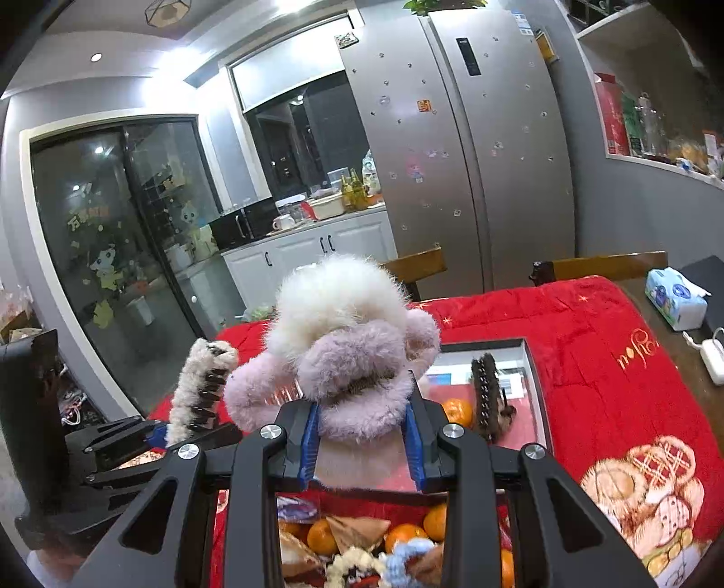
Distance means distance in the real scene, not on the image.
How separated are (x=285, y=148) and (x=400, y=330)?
230.4 centimetres

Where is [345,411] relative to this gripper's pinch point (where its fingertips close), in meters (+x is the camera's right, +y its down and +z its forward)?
(-0.006, -0.001, -0.039)

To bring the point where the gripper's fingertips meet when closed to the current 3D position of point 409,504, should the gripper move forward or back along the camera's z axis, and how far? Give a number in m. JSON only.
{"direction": "forward", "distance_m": 0.089}

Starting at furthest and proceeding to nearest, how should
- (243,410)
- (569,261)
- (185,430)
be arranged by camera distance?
(569,261), (185,430), (243,410)

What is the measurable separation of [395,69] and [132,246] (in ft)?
5.75

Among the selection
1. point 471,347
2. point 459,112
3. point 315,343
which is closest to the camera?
point 315,343

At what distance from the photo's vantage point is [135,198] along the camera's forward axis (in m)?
1.28

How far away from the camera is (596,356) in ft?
0.94

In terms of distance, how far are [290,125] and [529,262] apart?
1936 millimetres

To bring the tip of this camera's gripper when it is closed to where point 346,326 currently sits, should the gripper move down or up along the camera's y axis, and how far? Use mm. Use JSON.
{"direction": "up", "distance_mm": 30}

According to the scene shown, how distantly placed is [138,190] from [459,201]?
194.2 cm

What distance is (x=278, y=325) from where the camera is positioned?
102mm

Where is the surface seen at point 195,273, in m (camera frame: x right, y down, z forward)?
(-1.271, -0.262, 1.866)

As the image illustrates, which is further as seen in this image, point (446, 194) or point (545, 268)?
point (446, 194)

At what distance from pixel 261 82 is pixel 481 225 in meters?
2.00

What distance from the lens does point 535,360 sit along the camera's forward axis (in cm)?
32.9

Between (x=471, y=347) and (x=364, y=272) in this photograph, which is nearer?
(x=364, y=272)

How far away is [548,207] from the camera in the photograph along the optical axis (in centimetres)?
99.1

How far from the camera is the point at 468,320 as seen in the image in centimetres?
45.9

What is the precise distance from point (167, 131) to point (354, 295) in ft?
8.02

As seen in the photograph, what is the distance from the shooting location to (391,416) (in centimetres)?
8.7

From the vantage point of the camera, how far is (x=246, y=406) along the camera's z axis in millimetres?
116

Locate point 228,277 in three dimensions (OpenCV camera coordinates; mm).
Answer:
(-1140, -262, 2206)

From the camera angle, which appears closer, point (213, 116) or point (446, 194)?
point (446, 194)

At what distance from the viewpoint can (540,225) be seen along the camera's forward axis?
1.04m

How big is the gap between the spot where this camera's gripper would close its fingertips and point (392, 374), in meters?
0.04

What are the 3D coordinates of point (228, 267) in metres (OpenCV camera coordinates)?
(-1.043, -0.318, 2.010)
